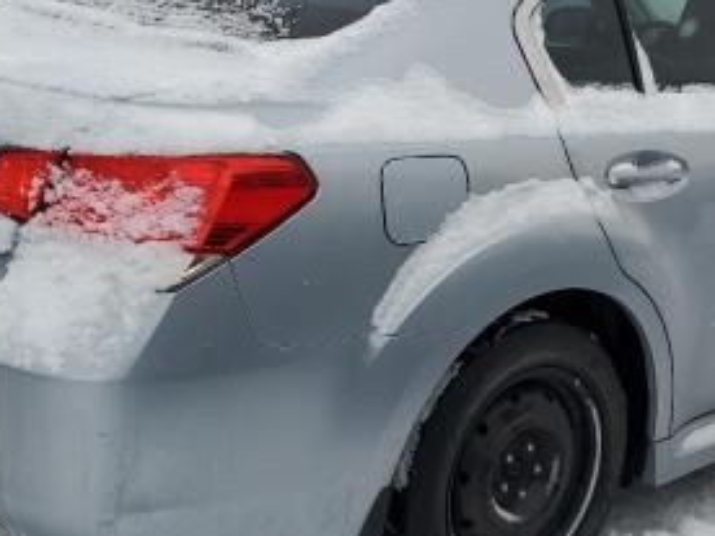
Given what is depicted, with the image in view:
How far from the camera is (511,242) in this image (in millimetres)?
2780

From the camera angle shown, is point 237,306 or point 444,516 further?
point 444,516

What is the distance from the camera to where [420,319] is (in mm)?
2669

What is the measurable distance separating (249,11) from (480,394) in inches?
40.3

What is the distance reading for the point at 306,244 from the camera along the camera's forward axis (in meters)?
2.52

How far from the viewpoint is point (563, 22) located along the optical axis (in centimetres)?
308

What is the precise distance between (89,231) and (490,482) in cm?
109

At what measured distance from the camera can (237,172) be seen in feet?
8.10

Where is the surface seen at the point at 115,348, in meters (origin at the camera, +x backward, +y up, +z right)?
(-2.41, -0.14, -0.41)

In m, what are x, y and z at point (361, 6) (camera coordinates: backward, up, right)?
(-2.97, 0.57, 0.01)

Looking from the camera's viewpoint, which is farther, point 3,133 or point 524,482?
point 524,482

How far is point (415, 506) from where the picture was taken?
285 centimetres

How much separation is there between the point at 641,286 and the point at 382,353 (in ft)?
2.49

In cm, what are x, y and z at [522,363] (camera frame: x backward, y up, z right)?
(-291, -21, 36)

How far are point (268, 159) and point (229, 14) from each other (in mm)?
750

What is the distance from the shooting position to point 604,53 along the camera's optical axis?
10.3ft

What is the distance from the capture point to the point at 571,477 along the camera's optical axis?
10.4ft

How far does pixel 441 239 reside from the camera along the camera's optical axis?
270 centimetres

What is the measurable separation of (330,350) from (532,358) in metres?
0.56

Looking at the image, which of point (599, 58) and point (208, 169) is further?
point (599, 58)

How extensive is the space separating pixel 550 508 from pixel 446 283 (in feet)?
2.55
